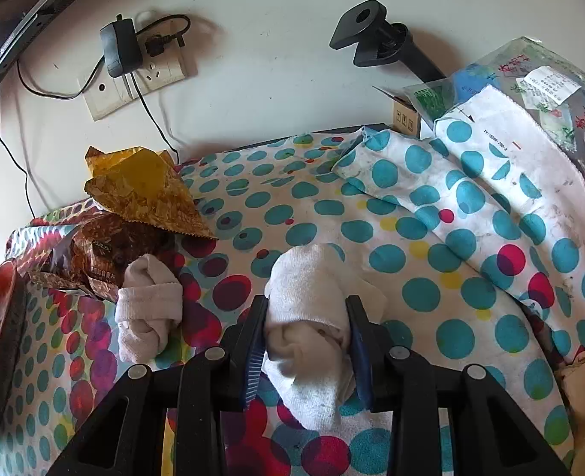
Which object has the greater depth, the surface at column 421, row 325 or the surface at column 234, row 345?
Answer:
The surface at column 421, row 325
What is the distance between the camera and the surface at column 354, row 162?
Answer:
0.215 metres
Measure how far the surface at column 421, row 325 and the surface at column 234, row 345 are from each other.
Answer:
0.102 metres
